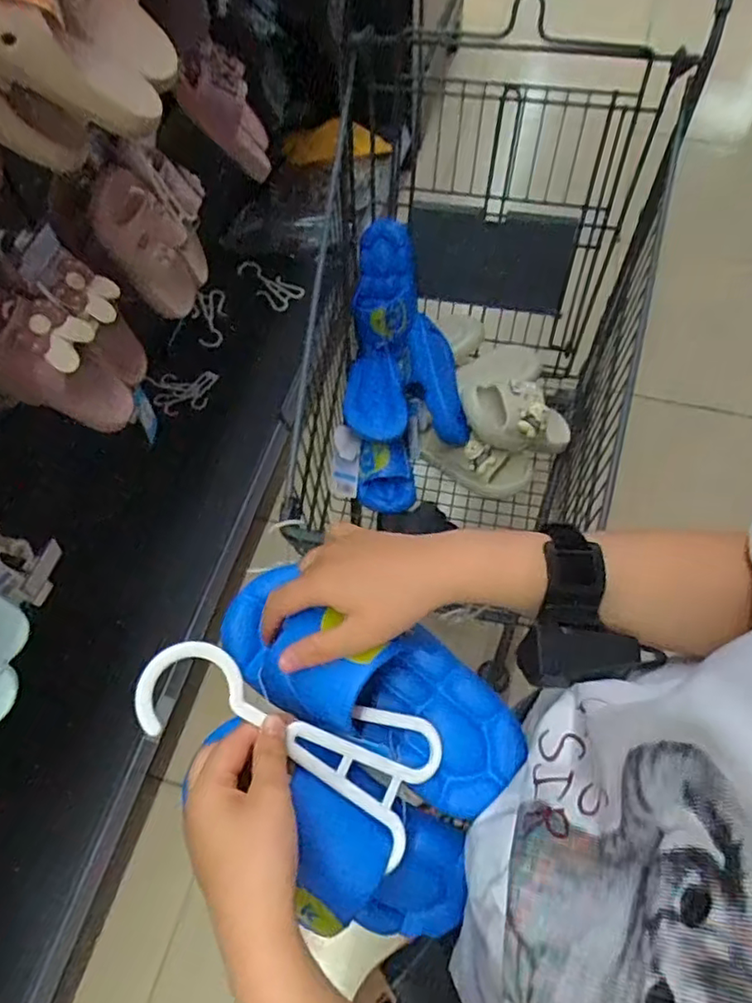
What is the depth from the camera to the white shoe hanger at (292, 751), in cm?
37.9
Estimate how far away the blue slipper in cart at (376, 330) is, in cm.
100.0
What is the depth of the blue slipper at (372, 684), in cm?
41.2
